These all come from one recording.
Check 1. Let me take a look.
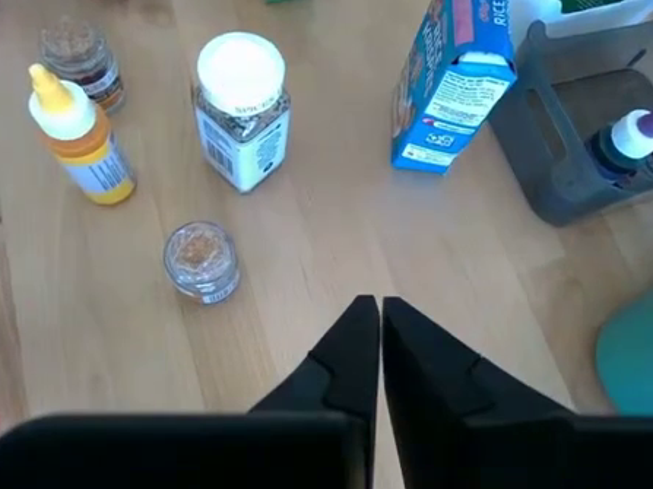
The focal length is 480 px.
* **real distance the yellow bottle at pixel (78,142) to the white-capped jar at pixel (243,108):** 8.9 centimetres
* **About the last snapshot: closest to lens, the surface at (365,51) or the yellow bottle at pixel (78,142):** The yellow bottle at pixel (78,142)
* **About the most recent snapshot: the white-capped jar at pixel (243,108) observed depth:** 24.4 centimetres
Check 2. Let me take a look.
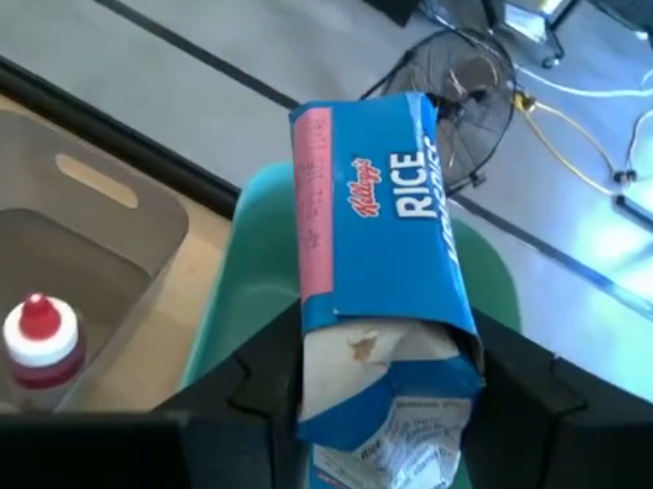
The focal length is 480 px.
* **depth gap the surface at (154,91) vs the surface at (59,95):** 122.7 centimetres
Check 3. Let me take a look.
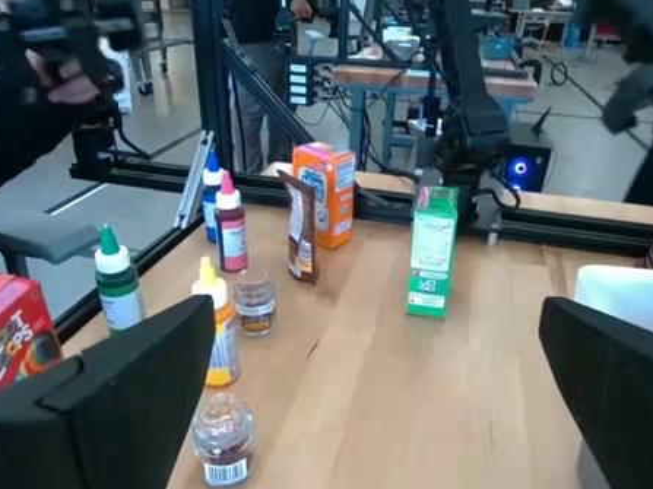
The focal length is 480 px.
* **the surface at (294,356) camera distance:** 44.5 centimetres
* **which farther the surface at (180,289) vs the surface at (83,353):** The surface at (180,289)
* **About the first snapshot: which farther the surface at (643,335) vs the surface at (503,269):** The surface at (503,269)
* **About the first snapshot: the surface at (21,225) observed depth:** 30.9 centimetres
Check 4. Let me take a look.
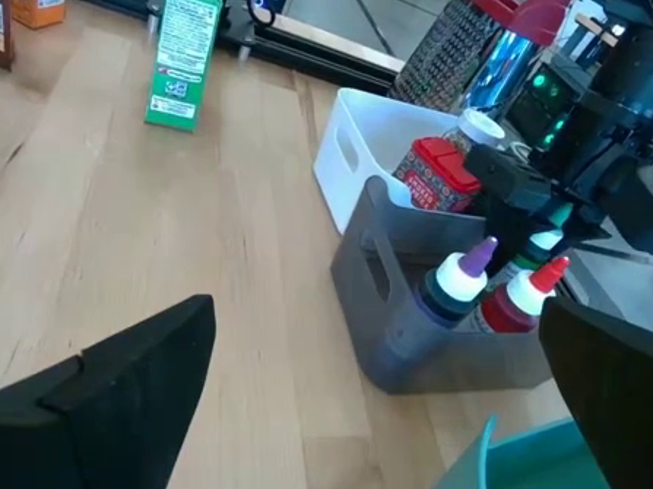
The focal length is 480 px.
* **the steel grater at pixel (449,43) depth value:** 52.4 centimetres
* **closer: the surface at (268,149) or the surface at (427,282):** The surface at (427,282)
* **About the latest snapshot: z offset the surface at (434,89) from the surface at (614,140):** 23.9 centimetres
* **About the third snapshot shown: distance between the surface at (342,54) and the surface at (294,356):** 180.6 centimetres
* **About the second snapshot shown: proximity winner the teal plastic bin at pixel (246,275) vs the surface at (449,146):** The teal plastic bin at pixel (246,275)
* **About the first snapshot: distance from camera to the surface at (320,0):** 40.3 centimetres
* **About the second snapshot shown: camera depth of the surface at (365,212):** 8.7 centimetres
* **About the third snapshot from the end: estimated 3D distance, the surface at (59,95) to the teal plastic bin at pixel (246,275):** 21.4 centimetres
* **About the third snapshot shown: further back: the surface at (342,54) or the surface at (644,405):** The surface at (342,54)
